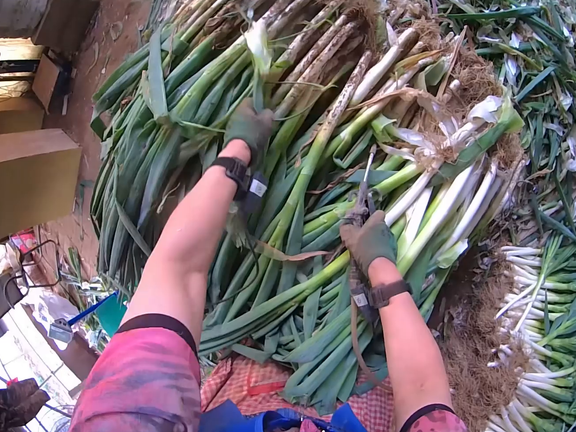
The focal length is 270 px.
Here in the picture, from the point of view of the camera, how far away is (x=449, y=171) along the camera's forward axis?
46.5 centimetres

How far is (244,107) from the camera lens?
44.0 cm

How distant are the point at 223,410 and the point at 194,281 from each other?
0.649ft

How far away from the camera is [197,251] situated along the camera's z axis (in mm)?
299

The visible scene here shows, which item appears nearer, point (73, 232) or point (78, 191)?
point (78, 191)

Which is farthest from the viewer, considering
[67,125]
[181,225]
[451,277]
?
[67,125]

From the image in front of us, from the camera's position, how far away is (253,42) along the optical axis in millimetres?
441

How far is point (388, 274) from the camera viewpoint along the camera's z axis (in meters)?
0.40

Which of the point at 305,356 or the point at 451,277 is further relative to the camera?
the point at 451,277

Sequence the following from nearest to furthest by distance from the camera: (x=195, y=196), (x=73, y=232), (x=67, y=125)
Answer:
(x=195, y=196)
(x=67, y=125)
(x=73, y=232)

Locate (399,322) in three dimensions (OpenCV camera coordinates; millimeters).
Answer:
(166, 158, 358)

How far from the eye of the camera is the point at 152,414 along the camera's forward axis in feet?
0.44

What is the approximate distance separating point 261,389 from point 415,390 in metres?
0.35

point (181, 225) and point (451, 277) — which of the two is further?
point (451, 277)

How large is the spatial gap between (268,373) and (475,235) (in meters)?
0.64

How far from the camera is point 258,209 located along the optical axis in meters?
0.57

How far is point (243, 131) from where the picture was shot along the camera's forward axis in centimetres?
40.8

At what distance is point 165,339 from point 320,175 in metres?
0.45

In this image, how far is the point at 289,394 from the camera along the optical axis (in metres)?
0.46

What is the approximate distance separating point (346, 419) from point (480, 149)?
55.1 centimetres

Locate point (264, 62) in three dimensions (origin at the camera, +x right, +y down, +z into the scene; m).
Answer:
(-0.042, -0.280, 0.439)

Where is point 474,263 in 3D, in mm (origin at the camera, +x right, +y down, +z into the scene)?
(781, 196, 929)

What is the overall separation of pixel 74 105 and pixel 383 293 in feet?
5.99
